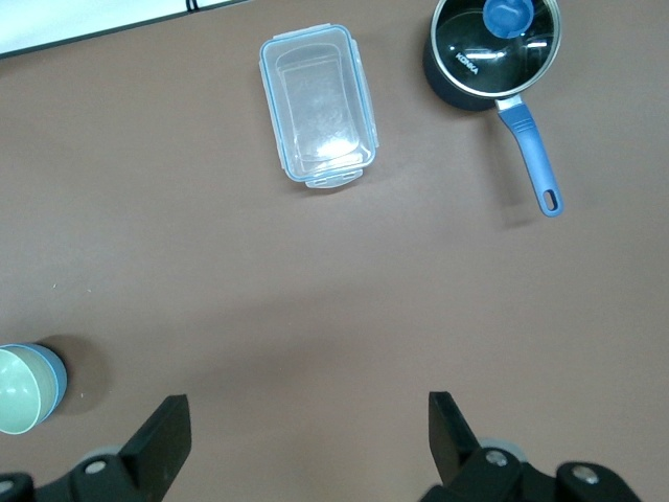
1. What's the z-distance of the green bowl seen at x=18, y=390 from the camera? A rough figure will do. Tell me briefly.
0.58 m, roughly.
2. Let me know the depth of the spot at pixel x=471, y=365. A rough figure will do. Tell me briefly.
It's about 0.65 m away.
3. Estimate the distance from the camera to the blue bowl seen at x=60, y=377. A rough figure will do. Tell me briefly.
Around 0.62 m.
4. What is the depth value of the spot at pixel x=342, y=246? A rough figure will do. Tell me briefly.
0.64 m or so.
